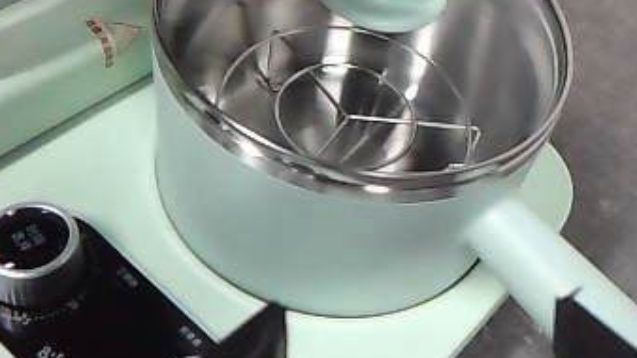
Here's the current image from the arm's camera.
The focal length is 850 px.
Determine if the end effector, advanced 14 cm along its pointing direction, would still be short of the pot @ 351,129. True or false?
true

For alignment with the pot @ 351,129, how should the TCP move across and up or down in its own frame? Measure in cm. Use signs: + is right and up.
[-2.9, -5.9]

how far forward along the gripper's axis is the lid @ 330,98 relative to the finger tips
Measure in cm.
23.9

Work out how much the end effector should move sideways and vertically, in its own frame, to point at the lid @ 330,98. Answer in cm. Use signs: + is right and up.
[-3.8, -4.9]

